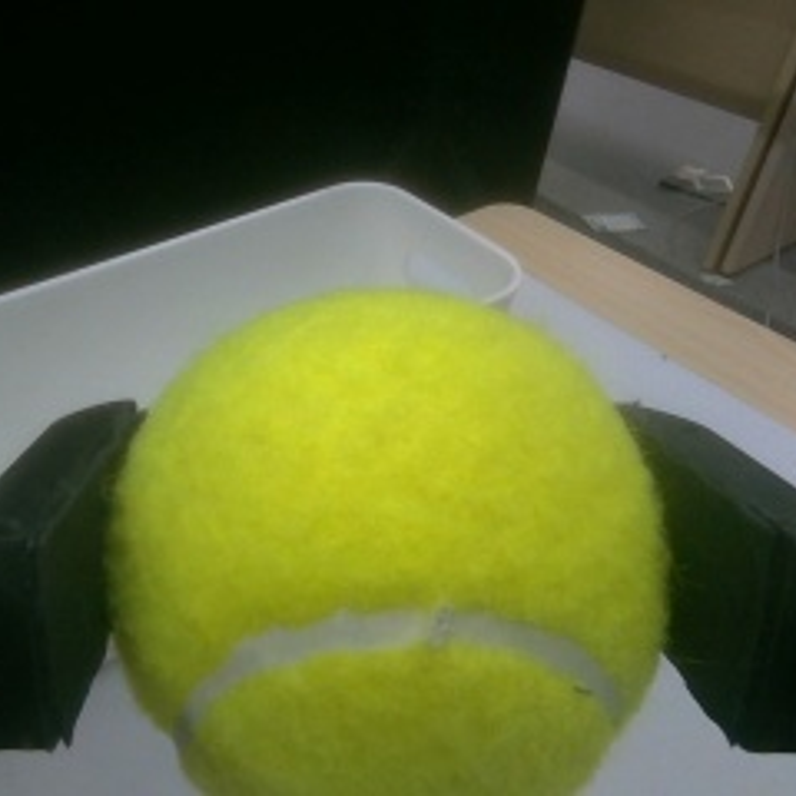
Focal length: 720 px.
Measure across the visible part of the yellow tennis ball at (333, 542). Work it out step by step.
Real size ≈ 6.2 cm
Opposite edges: (111, 542), (661, 542)
Size in pixels = 661 - 111 = 550 px
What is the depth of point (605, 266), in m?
0.473
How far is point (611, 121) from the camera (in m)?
2.262
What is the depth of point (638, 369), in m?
0.358
